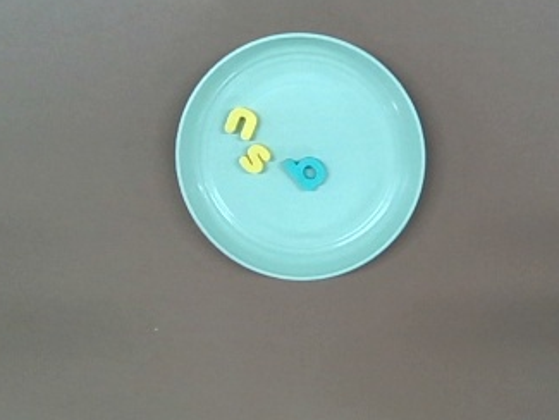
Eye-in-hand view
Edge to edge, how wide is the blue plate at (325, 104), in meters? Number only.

0.198

